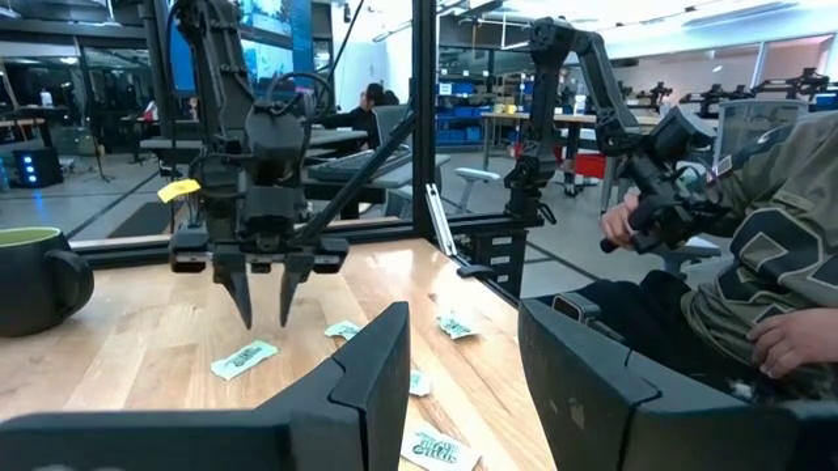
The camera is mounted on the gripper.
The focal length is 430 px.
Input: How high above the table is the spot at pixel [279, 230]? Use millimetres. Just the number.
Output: 115
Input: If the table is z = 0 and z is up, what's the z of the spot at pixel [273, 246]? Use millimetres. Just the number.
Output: 97
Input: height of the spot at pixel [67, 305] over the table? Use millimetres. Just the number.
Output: 29
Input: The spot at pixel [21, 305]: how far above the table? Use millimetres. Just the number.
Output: 43
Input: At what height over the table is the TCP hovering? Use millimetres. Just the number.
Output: 203
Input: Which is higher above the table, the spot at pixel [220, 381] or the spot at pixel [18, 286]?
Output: spot at pixel [18, 286]
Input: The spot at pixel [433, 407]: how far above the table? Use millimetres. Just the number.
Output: 0
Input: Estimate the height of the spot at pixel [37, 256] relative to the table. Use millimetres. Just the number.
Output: 92
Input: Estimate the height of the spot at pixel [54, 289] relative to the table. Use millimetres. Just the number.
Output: 52
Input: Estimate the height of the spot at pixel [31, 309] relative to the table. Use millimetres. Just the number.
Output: 37
